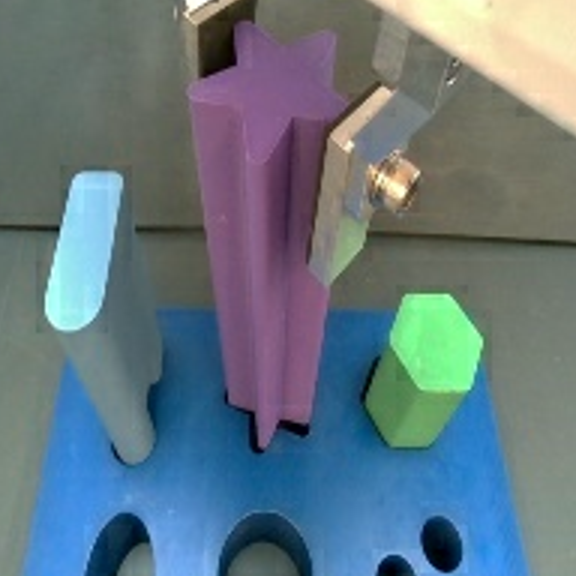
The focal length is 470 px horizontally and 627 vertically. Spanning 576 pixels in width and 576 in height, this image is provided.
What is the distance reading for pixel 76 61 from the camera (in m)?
0.32

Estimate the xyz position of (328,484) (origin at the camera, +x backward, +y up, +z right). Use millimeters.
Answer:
(-232, -72, 19)

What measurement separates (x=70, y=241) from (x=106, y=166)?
0.638 feet

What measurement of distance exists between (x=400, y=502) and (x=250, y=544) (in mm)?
86

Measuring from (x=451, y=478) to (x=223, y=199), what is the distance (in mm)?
166

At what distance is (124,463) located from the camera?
227mm

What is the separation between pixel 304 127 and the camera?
12.4cm

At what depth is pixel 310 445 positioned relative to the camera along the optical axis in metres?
0.24

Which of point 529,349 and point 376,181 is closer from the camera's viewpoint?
point 376,181

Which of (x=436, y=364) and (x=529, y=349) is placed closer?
(x=436, y=364)

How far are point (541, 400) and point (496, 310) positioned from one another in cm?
5.3

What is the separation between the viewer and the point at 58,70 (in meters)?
0.32

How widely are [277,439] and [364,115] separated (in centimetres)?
15.8

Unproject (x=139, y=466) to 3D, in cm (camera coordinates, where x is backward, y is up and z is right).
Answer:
(-22.7, -6.7, -7.4)

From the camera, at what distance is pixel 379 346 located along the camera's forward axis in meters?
0.27

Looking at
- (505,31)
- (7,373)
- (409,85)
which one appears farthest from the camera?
(7,373)

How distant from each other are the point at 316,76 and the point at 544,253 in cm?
30.1

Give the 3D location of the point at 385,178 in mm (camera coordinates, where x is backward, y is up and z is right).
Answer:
(-107, 18, 22)

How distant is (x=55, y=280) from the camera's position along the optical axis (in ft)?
0.50

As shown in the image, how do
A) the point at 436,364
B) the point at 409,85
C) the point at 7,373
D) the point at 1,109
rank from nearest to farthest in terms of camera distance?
the point at 409,85 → the point at 436,364 → the point at 7,373 → the point at 1,109

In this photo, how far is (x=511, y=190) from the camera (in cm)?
35.6

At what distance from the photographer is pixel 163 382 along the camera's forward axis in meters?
0.25
